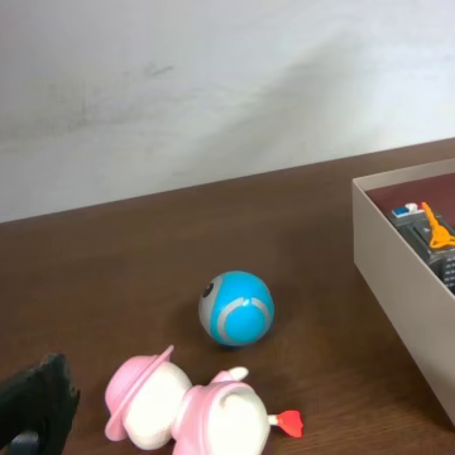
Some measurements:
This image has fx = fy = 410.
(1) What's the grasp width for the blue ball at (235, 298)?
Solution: 5.6 centimeters
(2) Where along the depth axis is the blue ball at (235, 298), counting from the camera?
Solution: 30.5 centimeters
